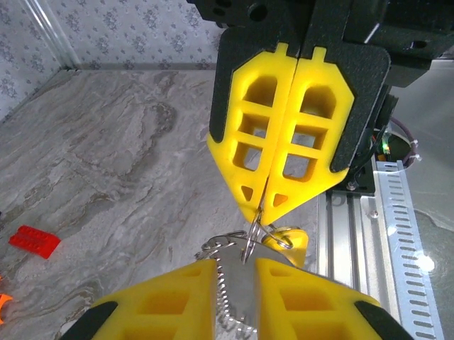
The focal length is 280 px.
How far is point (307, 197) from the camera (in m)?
0.100
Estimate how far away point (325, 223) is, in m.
0.390
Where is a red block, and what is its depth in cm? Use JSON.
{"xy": [29, 239], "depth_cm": 40.4}
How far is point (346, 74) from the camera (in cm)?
8.4
